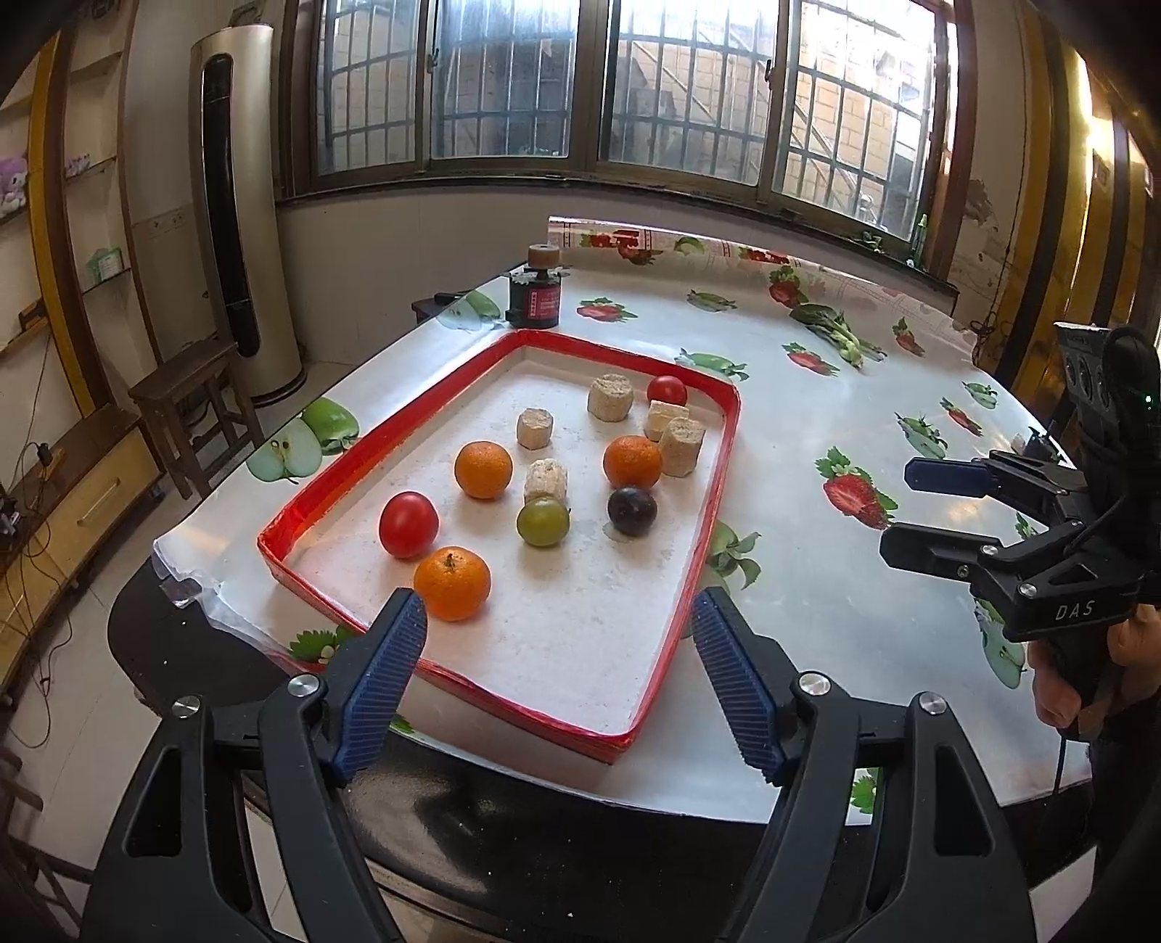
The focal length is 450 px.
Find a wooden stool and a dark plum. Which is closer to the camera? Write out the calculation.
Wooden stool: at (184, 370), depth ≈ 104.4 cm
Dark plum: at (631, 511), depth ≈ 23.9 cm
Depths: 23.9 < 104.4
Closer: dark plum
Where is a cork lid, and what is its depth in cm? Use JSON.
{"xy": [544, 255], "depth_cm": 43.1}
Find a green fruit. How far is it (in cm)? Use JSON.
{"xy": [543, 521], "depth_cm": 23.0}
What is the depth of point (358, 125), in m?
1.41
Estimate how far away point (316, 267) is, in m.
1.63
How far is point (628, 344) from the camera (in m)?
0.46
